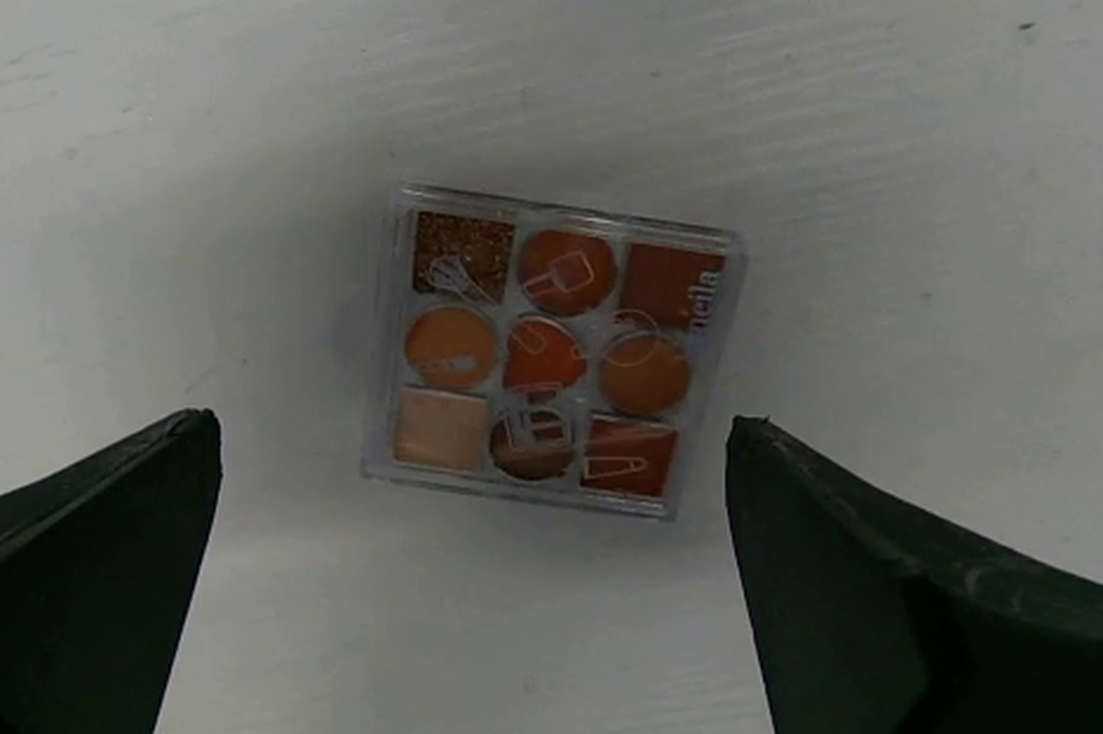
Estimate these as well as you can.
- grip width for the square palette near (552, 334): 0.07 m
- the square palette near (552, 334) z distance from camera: 0.19 m
